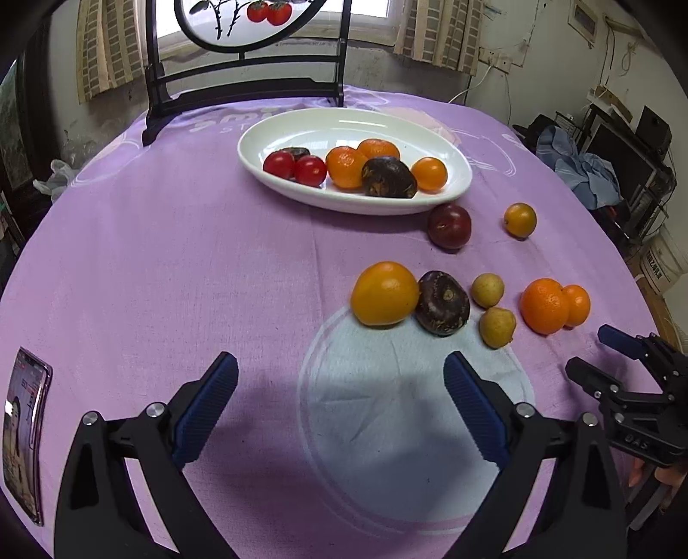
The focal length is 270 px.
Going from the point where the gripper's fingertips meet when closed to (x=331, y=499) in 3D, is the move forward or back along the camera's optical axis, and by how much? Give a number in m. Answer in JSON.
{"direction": "back", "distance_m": 0.030}

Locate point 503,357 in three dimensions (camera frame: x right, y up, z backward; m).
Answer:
(0.115, -0.052, -0.156)

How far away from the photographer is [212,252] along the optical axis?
185 millimetres

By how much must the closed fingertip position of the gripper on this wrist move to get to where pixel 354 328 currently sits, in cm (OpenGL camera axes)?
(0.9, 0.7, -3.1)

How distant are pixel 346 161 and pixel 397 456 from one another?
0.722ft

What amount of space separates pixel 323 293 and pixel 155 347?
119mm

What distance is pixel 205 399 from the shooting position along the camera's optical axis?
8.0cm

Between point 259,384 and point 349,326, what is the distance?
6.4cm

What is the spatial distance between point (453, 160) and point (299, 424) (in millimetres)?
310

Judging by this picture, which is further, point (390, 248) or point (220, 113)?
point (220, 113)

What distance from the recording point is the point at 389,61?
76.8cm

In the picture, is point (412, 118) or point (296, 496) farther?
point (412, 118)

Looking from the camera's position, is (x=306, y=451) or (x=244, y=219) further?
(x=244, y=219)

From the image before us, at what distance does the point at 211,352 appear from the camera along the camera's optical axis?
14.2cm

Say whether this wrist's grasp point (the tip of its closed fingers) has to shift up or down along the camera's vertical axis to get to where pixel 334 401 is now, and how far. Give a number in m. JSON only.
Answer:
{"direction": "down", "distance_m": 0.030}

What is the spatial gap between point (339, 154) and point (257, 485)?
0.807 ft

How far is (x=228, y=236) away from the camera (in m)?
0.196

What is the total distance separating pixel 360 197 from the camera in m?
0.178

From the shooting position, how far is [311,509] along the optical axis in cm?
9.6

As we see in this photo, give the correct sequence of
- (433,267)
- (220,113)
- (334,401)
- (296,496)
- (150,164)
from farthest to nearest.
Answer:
1. (220,113)
2. (150,164)
3. (433,267)
4. (334,401)
5. (296,496)

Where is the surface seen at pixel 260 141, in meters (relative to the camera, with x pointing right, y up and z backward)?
(-0.093, 0.165, -0.268)

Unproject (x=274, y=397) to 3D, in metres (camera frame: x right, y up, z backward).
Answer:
(-0.035, -0.062, -0.132)

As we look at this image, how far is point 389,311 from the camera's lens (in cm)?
14.4

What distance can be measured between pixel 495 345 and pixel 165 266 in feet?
0.812

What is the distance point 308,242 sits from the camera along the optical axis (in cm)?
19.9

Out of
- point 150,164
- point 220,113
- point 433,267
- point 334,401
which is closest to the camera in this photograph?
point 334,401

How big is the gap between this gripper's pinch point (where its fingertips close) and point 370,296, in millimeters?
36
